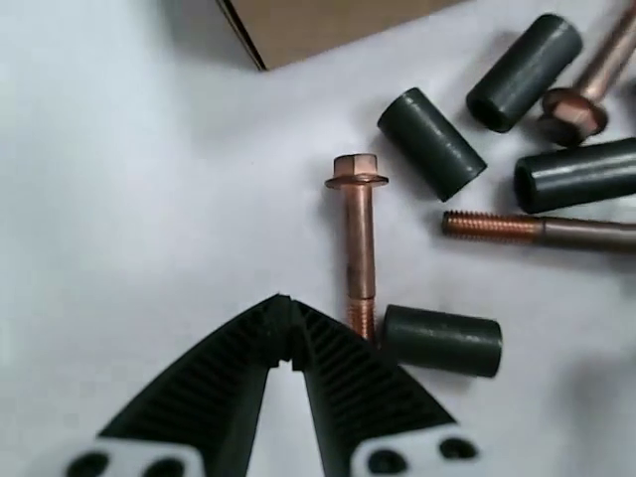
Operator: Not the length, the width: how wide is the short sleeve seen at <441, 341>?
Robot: 0.7in.
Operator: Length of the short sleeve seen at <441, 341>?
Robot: 1.5in.
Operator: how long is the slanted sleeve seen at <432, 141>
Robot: 1.4in.
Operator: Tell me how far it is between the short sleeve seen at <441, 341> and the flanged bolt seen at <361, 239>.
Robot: 1.6in.
